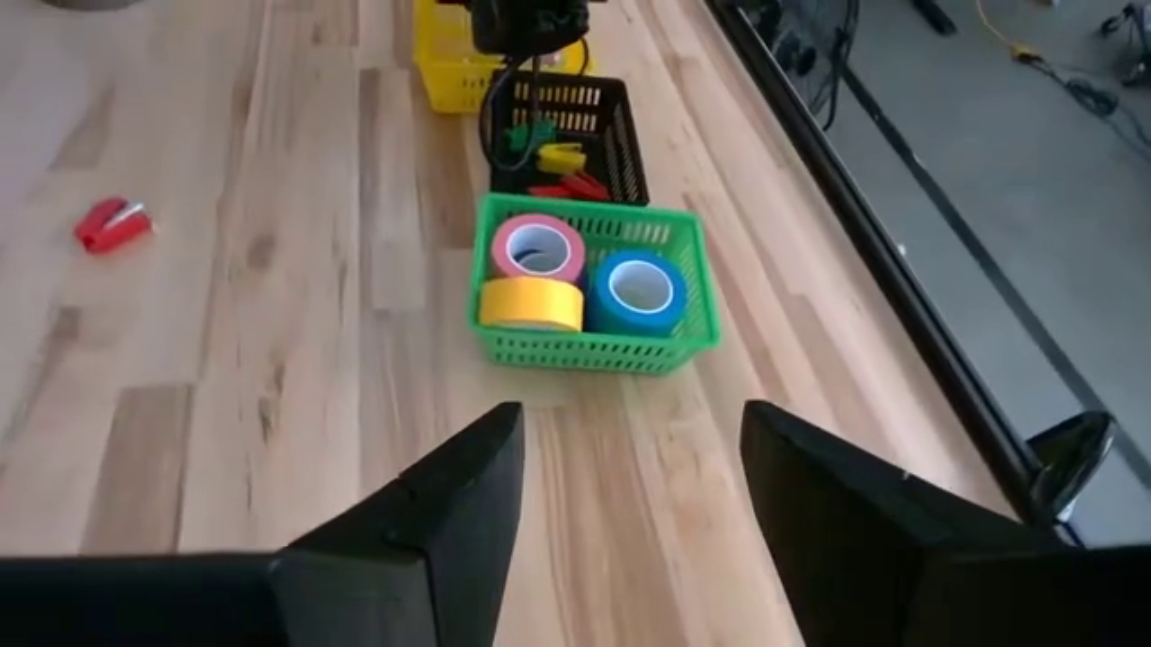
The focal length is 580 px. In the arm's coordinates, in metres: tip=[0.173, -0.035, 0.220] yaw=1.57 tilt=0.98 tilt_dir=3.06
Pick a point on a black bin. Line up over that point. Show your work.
Black bin: at (574, 153)
Spot straight below the gripper: (547, 624)
Gap right in the image: about 0.007 m
Gap up in the image: about 0.349 m
Image right, in the arm's axes = (cos(yaw), sin(yaw)) = (cos(1.57), sin(1.57)) = (0.001, 1.000)
Image up, in the arm's axes = (-sin(yaw), cos(yaw)) = (-1.000, 0.001)
Move = gap right * image right + gap up * image up = 0.007 * (0.001, 1.000) + 0.349 * (-1.000, 0.001) = (-0.349, 0.007) m
New position = tip + move = (0.173, -0.035) + (-0.349, 0.007) = (-0.176, -0.028) m
Distance to move = sqrt((-0.349)^2 + 0.007^2) = 0.349 m
Lined up to begin with (within 0.02 m)? 0.349 >= 0.02, so no
